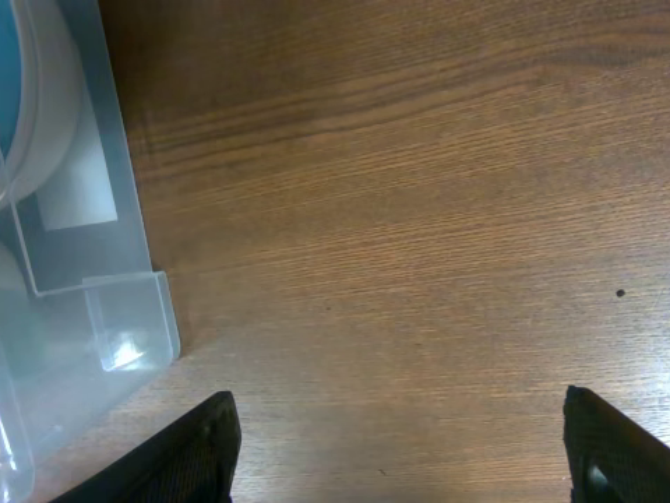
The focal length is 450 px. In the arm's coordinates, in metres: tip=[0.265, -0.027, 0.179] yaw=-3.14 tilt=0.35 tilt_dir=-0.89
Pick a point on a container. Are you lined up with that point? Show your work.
Container: at (70, 308)
Going straight down, the gripper lands at: (462, 261)
Error right in the image ≈ -0.256 m
Error up in the image ≈ -0.038 m
Image right, in the arm's axes = (cos(yaw), sin(yaw)) = (cos(-3.14), sin(-3.14)) = (-1.000, -0.002)
Image up, in the arm's axes = (-sin(yaw), cos(yaw)) = (0.002, -1.000)
Move = error right * image right + error up * image up = -0.256 * (-1.000, -0.002) + (-0.038) * (0.002, -1.000) = (0.256, 0.039) m
New position = tip + move = (0.265, -0.027) + (0.256, 0.039) = (0.521, 0.012) m
Distance to move = sqrt(0.256^2 + 0.039^2) = 0.259 m
Lined up (within 0.02 m)? 0.259 >= 0.02, so no
